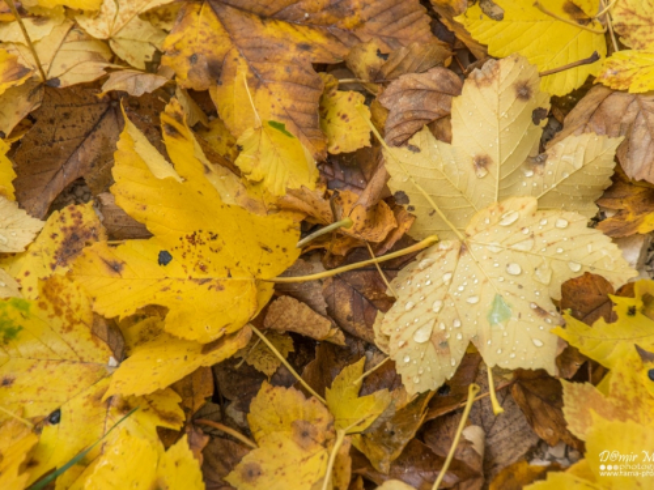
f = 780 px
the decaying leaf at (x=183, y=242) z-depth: 359 mm
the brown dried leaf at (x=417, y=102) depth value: 398 mm
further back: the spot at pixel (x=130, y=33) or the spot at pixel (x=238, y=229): the spot at pixel (x=130, y=33)
